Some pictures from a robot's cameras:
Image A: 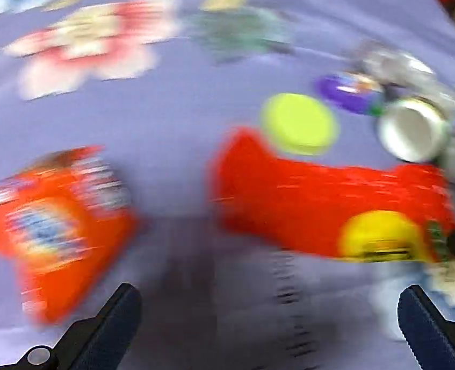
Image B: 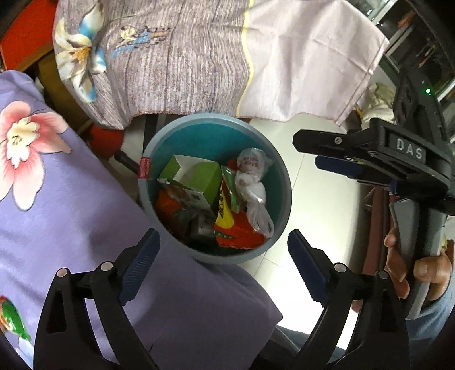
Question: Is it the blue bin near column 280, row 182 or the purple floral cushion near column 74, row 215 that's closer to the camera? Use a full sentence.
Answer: Of the blue bin near column 280, row 182 and the purple floral cushion near column 74, row 215, the shallower in depth is the purple floral cushion.

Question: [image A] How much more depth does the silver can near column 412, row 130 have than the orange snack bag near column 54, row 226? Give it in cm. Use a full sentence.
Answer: The range offset of the silver can near column 412, row 130 beyond the orange snack bag near column 54, row 226 is 10.7cm.

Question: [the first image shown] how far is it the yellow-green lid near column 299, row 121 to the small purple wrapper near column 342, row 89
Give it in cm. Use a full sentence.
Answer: distance from the yellow-green lid near column 299, row 121 to the small purple wrapper near column 342, row 89 is roughly 6.6cm

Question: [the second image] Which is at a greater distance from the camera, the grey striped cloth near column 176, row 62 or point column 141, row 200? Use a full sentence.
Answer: Of the two, the grey striped cloth near column 176, row 62 and point column 141, row 200, the farther is the grey striped cloth near column 176, row 62.

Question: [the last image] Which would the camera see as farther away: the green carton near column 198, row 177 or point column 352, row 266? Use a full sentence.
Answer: Of the green carton near column 198, row 177 and point column 352, row 266, the more distant from the viewpoint is point column 352, row 266.

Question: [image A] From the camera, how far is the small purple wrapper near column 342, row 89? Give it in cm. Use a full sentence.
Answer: The small purple wrapper near column 342, row 89 is at a depth of 27.3cm.

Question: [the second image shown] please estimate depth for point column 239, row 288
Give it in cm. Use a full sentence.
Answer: The distance from the camera to point column 239, row 288 is 17.0cm.

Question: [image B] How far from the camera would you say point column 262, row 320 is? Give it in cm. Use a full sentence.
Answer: The range from the camera to point column 262, row 320 is 13.2cm.

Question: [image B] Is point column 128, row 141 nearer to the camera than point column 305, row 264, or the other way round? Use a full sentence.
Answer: The nearer to the camera, of point column 305, row 264 and point column 128, row 141, is point column 305, row 264.

